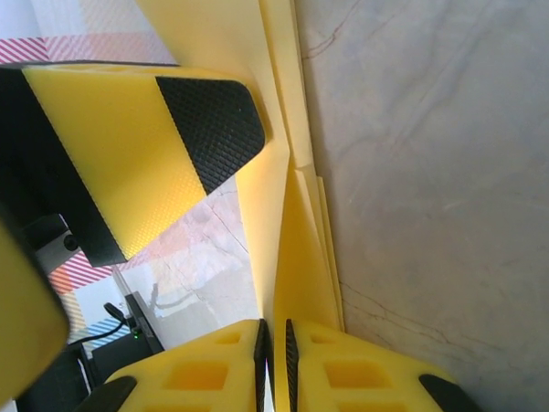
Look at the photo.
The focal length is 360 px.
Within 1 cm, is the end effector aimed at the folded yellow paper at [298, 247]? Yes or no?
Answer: no
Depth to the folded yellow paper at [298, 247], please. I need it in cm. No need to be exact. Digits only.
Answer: 8
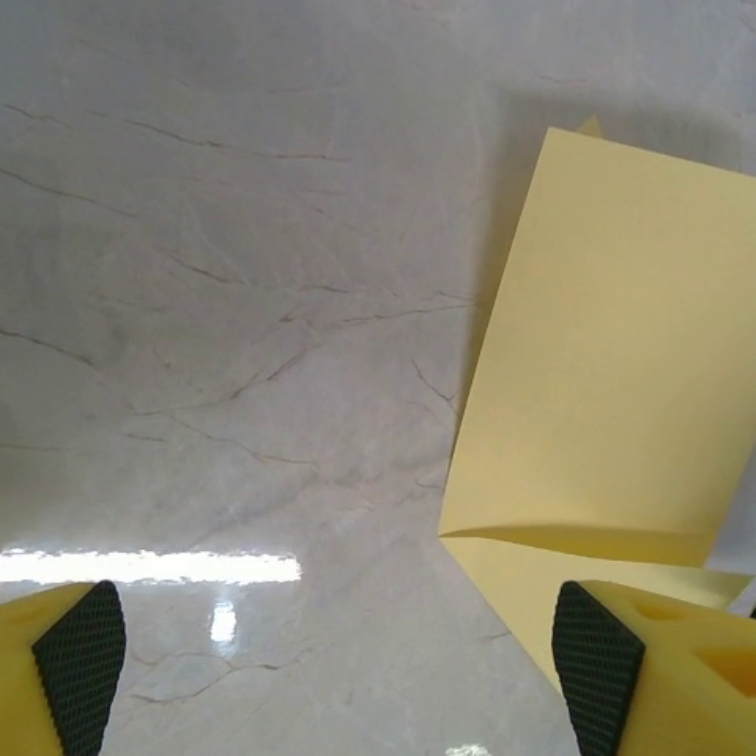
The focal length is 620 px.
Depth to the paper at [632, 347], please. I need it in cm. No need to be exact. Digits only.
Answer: 17
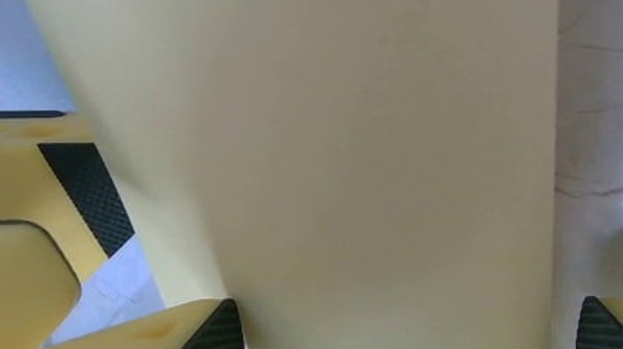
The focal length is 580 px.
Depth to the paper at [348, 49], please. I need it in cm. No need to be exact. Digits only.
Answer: 8
